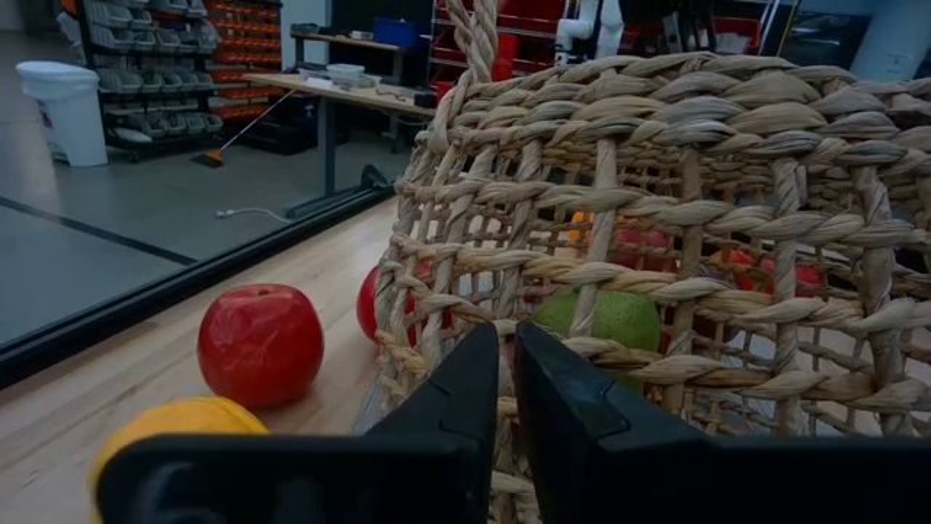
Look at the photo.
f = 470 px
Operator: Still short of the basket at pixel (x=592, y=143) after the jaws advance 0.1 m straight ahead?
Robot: No.
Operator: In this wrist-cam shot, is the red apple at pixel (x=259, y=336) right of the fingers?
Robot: No.
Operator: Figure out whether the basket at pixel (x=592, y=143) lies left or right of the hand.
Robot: Right.
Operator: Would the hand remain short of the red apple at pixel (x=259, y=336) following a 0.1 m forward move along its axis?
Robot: Yes.
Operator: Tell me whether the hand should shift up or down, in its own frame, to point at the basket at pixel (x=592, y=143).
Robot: Up.
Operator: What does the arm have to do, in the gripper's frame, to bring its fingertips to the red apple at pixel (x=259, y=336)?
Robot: Left: 0.142 m, down: 0.087 m, forward: 0.163 m.
